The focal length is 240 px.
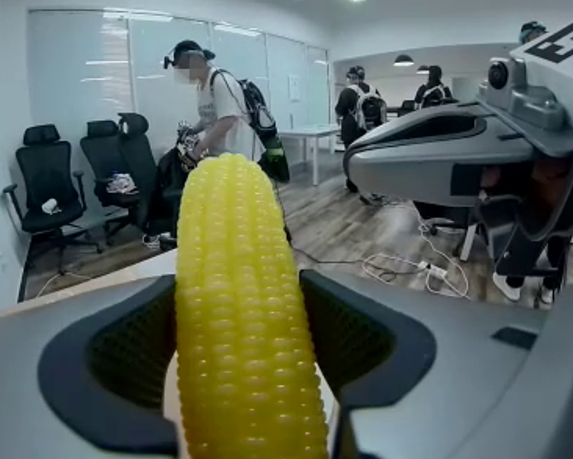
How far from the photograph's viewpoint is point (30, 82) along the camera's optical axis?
102.2cm

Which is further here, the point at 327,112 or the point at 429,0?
the point at 327,112

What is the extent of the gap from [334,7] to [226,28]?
259.5 cm

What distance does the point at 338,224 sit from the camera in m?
2.214

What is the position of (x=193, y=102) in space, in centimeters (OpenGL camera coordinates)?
(-106.4, 146.1, -234.5)

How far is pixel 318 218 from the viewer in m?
2.343

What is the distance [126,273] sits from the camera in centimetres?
45.8

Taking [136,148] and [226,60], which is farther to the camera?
[226,60]

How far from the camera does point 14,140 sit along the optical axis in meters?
1.120

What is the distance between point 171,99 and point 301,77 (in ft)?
7.952

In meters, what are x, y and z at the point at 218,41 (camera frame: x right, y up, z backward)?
(-0.765, 2.296, -2.237)

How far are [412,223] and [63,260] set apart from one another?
302.5 centimetres

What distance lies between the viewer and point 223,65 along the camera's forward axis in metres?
2.421

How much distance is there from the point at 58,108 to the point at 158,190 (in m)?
1.438

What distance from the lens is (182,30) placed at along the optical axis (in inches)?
73.29

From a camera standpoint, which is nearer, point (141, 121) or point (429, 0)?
point (141, 121)

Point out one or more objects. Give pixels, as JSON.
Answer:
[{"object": "glass partition", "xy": [105, 71]}]

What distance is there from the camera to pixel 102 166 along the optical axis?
1.671m
